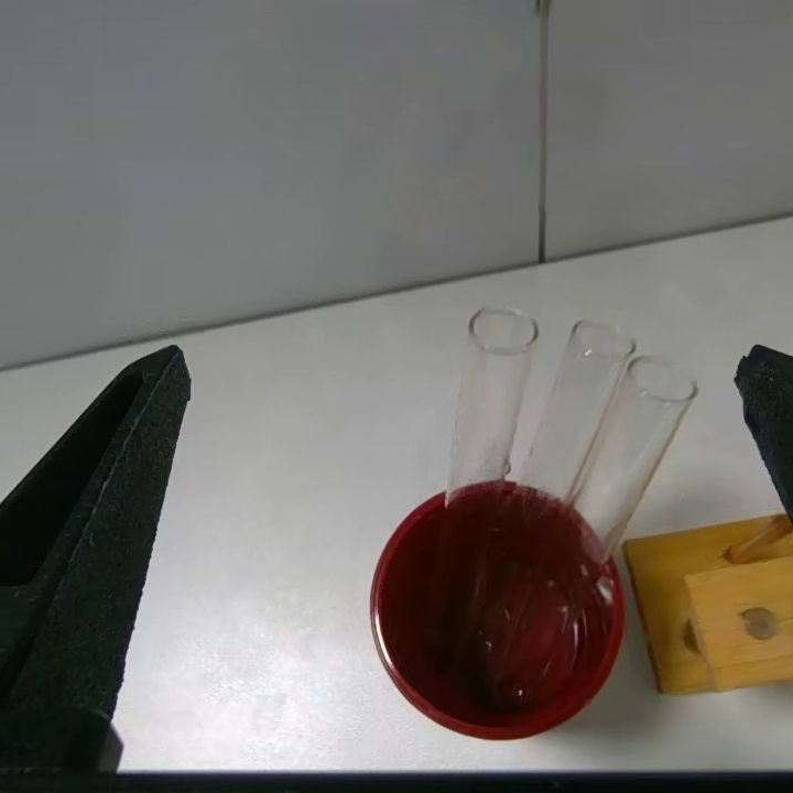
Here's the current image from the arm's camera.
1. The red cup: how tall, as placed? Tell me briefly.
Its top is 9.0 centimetres up.
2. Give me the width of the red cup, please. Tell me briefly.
About 8.1 centimetres.
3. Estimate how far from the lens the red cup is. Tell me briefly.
About 28.8 centimetres.
